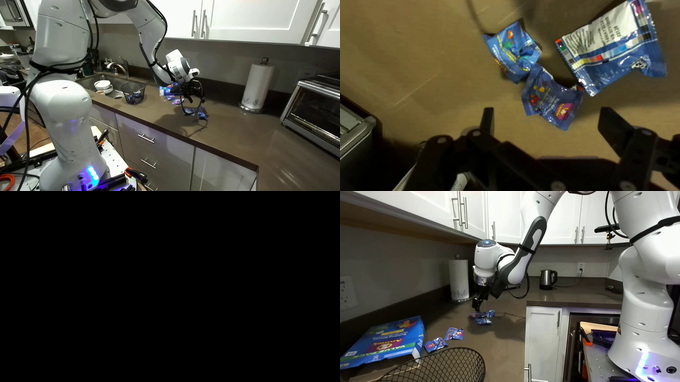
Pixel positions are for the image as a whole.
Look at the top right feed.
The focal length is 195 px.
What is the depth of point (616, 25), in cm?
15.7
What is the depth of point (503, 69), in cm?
24.0
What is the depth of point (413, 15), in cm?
24.7
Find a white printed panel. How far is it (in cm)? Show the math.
Position in the image: (604, 31)
Edge pixels: (595, 20), (608, 44)
Size in pixels = √((608 - 595)² + (44 - 20)²) = 27 px
Physical size ≈ 2.4 cm
Depth = focal length · physical size / size in pixels = 195 · 2.4 / 27 = 17.3 cm
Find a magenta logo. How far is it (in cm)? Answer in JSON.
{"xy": [563, 111], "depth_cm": 22.5}
